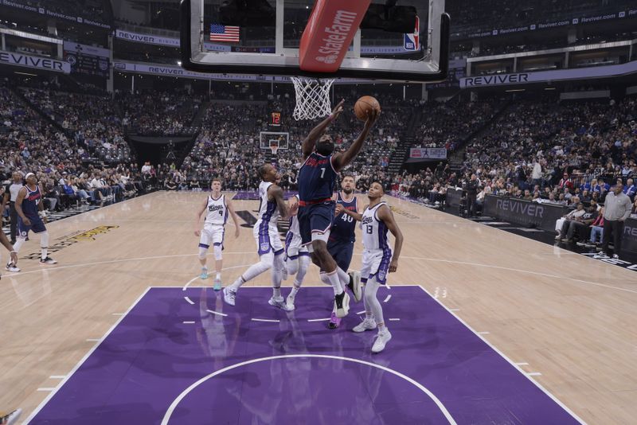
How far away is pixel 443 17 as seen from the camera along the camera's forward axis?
18.1ft

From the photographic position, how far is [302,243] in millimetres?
5910

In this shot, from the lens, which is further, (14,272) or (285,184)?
(285,184)

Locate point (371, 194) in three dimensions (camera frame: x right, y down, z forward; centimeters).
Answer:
(57, -19, 511)

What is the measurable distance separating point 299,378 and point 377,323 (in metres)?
1.15

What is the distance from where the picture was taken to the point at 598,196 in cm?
1412

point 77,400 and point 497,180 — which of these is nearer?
point 77,400

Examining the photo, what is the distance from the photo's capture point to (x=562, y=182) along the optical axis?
18172mm

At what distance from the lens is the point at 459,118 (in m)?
35.4

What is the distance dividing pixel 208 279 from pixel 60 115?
29.0 meters

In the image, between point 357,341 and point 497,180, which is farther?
point 497,180

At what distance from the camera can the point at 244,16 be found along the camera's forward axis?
5.25m

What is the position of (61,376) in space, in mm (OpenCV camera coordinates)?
(-2317, 1484, 4246)

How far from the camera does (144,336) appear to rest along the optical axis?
206 inches

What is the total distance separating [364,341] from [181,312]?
2.46m

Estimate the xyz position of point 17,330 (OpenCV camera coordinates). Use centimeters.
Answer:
(-344, 135, 538)

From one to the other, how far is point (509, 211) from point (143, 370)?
14.7m

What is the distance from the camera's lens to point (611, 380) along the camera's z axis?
14.3 feet

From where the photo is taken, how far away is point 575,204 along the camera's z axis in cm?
1320

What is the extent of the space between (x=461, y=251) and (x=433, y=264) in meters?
1.71

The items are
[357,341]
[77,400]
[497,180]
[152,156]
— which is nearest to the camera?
[77,400]

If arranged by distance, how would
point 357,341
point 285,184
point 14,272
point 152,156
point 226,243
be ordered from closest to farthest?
point 357,341, point 14,272, point 226,243, point 285,184, point 152,156

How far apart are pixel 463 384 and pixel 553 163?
857 inches
